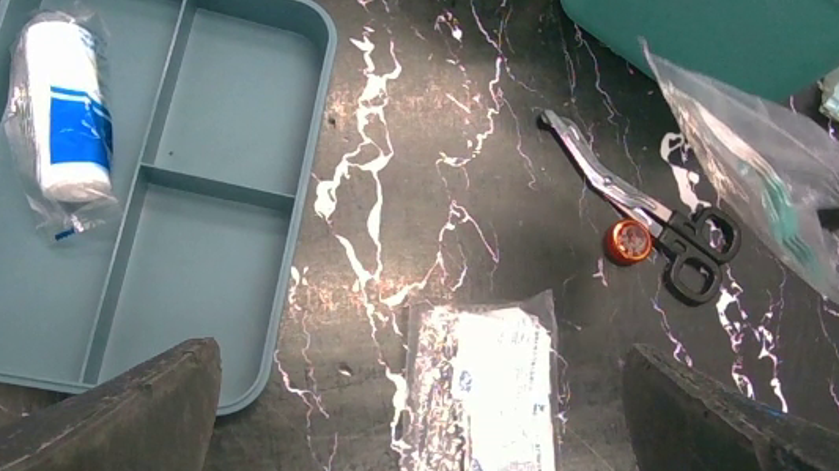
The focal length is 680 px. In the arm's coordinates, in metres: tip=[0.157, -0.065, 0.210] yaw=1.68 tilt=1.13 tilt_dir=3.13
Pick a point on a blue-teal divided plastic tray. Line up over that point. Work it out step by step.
Blue-teal divided plastic tray: at (30, 311)
Where the gripper would land: (325, 407)
Error right in the picture ≈ -0.138 m
Error up in the picture ≈ 0.041 m
Picture right, in the arm's axes = (cos(yaw), sin(yaw)) = (cos(1.68), sin(1.68)) = (-0.109, 0.994)
Picture up, in the arm's axes = (-sin(yaw), cos(yaw)) = (-0.994, -0.109)
Move = error right × picture right + error up × picture up = -0.138 × (-0.109, 0.994) + 0.041 × (-0.994, -0.109) = (-0.026, -0.142) m
New position = tip + move = (0.157, -0.065) + (-0.026, -0.142) = (0.131, -0.207) m
Length of the move = √((-0.026)² + (-0.142)²) = 0.144 m
Lined up to begin with (within 0.02 m)? 0.144 ≥ 0.02, so no
